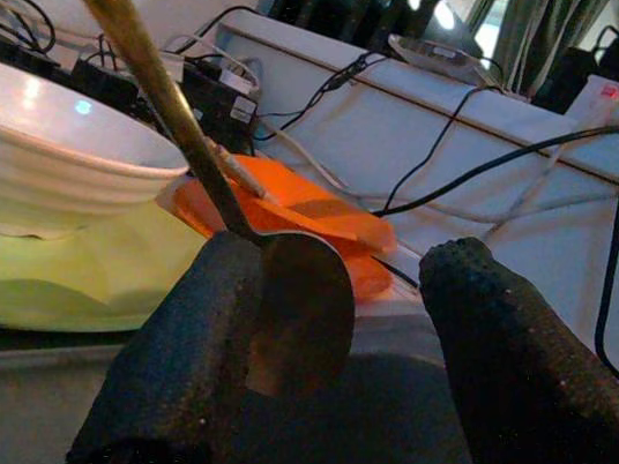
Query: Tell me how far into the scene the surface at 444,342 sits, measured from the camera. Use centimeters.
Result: 9.2 centimeters.
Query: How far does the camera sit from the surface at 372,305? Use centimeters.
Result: That's 43.5 centimeters.
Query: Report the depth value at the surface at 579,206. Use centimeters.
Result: It's about 44.7 centimeters away.
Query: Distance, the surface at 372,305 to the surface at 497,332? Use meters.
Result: Around 0.366 meters, point to point.
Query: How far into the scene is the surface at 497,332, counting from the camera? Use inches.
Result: Somewhere near 2.9 inches.
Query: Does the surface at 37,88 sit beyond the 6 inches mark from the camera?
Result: yes
